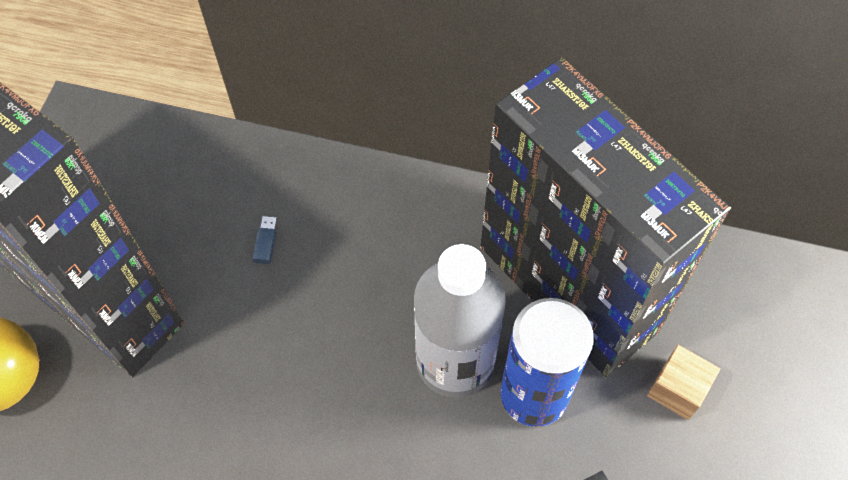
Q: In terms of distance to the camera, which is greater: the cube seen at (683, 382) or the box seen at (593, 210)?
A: cube
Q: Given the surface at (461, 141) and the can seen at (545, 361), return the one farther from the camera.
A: surface at (461, 141)
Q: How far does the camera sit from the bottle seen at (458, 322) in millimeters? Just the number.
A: 636
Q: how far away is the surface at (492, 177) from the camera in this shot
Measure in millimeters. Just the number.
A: 702
